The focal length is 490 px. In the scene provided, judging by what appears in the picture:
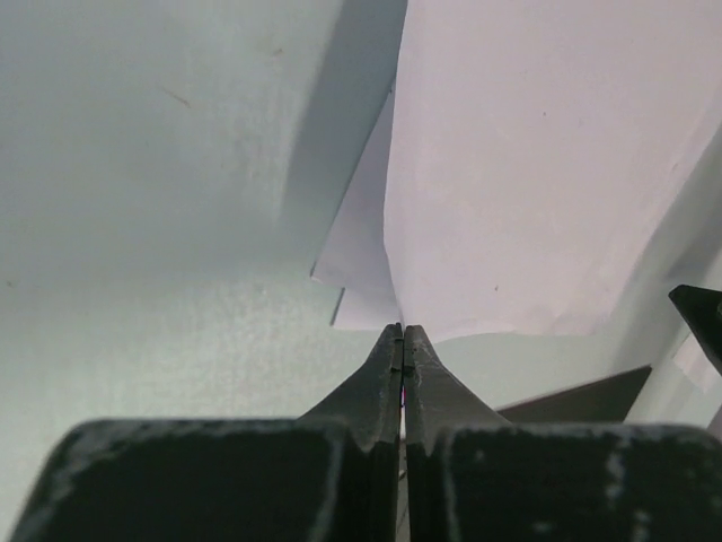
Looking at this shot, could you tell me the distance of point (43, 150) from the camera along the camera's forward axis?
0.355ft

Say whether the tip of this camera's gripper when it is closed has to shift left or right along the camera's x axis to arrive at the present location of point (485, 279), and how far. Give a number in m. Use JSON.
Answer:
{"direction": "right", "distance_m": 0.041}

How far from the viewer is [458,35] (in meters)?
0.14

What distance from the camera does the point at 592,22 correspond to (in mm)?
169

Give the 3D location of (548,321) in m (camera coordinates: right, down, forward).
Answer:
(0.103, 0.028, 0.257)

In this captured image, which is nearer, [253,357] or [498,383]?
[253,357]

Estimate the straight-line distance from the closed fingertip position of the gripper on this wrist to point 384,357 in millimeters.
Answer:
40

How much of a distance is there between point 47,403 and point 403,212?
0.12 meters

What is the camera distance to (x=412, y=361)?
106 mm

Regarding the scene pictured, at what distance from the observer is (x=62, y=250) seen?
119mm

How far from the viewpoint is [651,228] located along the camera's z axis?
272 mm

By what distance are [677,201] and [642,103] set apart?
96mm

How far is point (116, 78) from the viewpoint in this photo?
0.355 feet

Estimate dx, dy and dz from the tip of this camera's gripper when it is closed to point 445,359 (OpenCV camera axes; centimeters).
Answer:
(2.6, 2.2, 7.3)

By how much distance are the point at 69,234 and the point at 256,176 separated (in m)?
0.04

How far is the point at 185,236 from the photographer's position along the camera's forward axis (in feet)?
0.43

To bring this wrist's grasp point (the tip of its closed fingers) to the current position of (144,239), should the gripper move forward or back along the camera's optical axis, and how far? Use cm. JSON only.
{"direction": "back", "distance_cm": 2.1}

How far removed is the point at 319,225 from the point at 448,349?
0.10 metres

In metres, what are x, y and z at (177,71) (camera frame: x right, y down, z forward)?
(-0.041, -0.045, 0.113)

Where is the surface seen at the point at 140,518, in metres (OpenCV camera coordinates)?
(-0.013, 0.015, 0.031)

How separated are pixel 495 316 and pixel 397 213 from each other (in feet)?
0.30

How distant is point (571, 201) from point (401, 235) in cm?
9.6

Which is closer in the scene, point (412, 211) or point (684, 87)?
point (412, 211)

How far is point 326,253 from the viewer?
15.8cm

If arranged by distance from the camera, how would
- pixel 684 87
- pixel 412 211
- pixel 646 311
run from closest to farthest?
pixel 412 211 < pixel 684 87 < pixel 646 311

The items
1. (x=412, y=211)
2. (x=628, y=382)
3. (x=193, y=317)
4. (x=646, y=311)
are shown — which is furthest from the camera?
(x=628, y=382)

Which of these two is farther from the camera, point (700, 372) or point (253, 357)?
point (700, 372)
